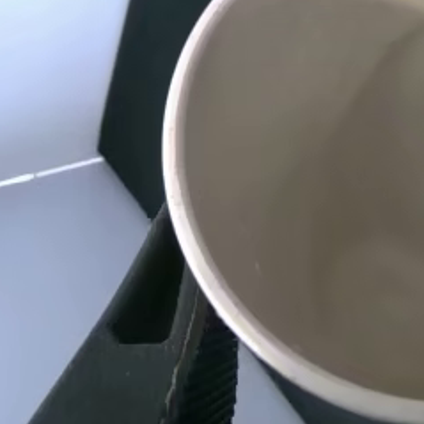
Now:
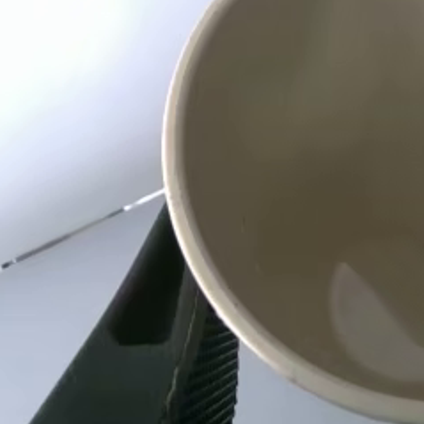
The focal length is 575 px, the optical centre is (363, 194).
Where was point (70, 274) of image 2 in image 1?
out of view
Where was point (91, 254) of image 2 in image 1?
out of view
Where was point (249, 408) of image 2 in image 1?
out of view
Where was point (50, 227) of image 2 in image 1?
out of view
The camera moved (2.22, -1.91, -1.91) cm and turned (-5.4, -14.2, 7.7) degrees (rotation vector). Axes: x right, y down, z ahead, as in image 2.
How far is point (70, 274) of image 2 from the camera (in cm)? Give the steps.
Match in image 1: out of view, so can't triangulate
Depth by eye: about 51.9 cm
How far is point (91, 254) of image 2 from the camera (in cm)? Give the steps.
Match in image 1: out of view, so can't triangulate
Depth by eye: about 53.1 cm
